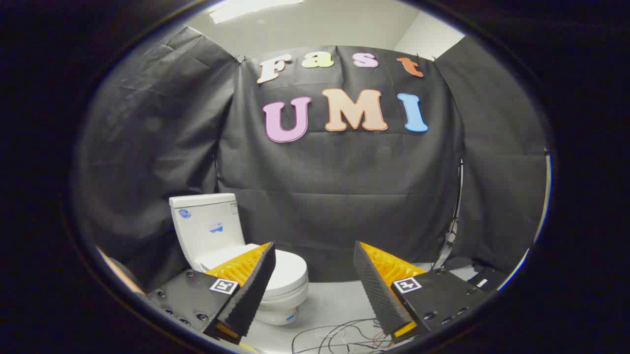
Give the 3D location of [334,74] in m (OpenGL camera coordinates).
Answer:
(0.090, 0.752, -0.761)

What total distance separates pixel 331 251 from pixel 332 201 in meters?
0.330

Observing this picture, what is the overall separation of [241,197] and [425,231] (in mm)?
1115

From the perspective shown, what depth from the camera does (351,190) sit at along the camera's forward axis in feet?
2.581

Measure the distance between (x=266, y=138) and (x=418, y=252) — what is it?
3.972ft

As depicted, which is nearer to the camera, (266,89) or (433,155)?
(433,155)

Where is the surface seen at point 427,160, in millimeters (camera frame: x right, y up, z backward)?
(577, 140, -718)

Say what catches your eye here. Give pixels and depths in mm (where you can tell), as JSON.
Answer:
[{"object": "small white ceramic toilet", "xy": [275, 275]}, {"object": "black cloth wall", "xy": [344, 196], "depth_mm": 792}, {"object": "boxy white tank", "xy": [206, 226], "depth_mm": 549}]

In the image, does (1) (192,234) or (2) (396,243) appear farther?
(2) (396,243)

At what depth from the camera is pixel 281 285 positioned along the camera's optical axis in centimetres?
37.2

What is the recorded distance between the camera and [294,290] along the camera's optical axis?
0.390m

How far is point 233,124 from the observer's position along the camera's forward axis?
89.4 cm

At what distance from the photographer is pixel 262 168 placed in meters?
0.876

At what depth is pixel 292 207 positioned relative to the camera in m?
0.845

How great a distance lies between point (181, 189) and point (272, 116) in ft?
2.286

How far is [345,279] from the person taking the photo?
0.824m

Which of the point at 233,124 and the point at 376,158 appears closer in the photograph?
the point at 376,158

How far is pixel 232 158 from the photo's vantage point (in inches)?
35.27
